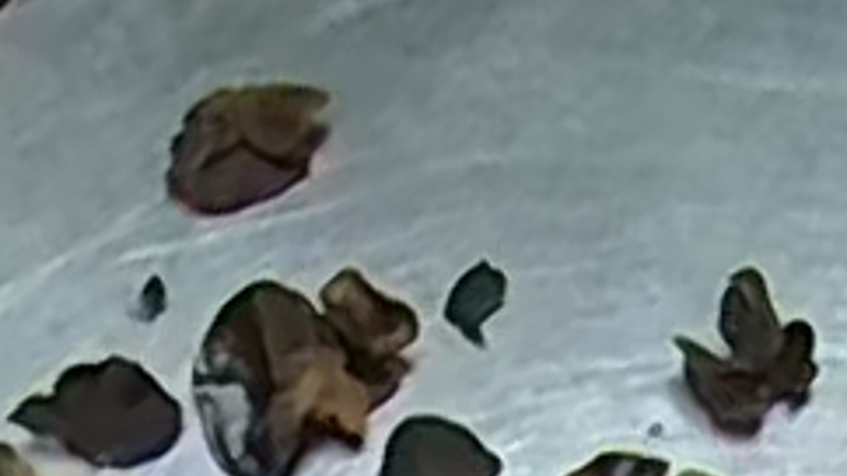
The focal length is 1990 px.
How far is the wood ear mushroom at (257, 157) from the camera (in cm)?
51.2
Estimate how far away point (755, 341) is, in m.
0.467
